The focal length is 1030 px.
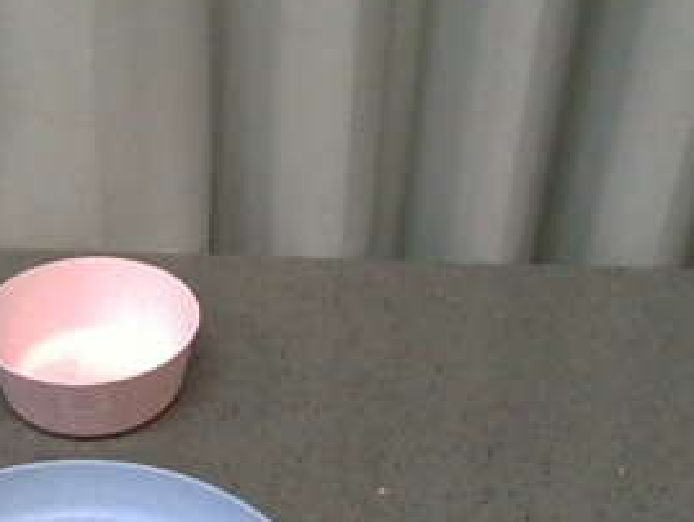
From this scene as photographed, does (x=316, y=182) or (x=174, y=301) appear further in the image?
(x=316, y=182)

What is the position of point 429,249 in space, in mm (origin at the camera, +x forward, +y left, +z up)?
(748, -57, 8)

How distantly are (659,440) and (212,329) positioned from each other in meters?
0.26

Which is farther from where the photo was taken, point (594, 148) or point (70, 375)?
point (594, 148)

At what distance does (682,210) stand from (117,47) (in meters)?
0.39

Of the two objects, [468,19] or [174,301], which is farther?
[468,19]

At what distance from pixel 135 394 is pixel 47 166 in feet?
0.69

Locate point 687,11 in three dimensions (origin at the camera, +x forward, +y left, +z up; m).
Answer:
(0.652, -0.202, 0.150)

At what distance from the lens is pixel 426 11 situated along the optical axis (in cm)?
67.1

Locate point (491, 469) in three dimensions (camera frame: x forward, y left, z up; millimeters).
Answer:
(535, -72, -105)

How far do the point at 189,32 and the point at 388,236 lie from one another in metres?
0.21

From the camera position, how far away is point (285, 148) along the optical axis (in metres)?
0.68

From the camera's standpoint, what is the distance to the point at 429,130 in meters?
0.71

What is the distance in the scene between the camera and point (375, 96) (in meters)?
0.67

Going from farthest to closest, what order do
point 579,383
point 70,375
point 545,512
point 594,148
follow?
point 594,148 > point 579,383 > point 70,375 > point 545,512

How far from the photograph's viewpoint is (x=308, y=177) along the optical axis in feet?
2.25

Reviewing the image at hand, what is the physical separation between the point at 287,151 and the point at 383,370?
0.17 m

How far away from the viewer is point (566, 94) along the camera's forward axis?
704 millimetres

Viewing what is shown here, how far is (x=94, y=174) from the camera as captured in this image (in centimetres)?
66.1

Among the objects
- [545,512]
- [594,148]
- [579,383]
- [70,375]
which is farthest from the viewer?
[594,148]

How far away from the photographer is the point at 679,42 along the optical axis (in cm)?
66.1

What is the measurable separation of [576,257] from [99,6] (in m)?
0.38

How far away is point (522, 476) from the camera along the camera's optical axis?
0.53 meters
